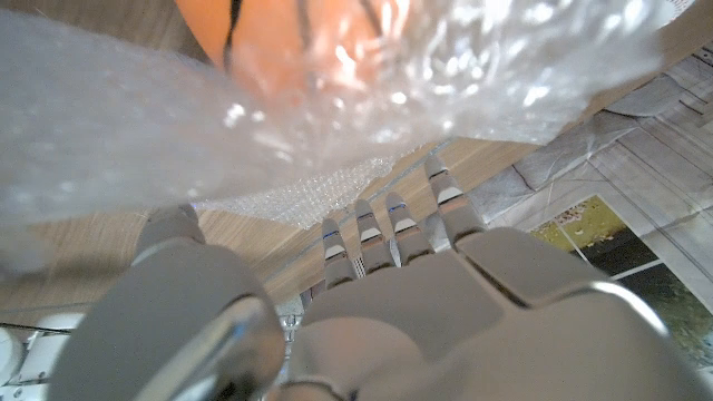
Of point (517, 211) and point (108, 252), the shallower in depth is point (108, 252).
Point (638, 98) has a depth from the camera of 45cm.
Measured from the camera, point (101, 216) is 29cm away.
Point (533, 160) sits 54cm from the camera.
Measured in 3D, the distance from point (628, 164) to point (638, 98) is 12cm.
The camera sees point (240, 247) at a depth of 46cm.
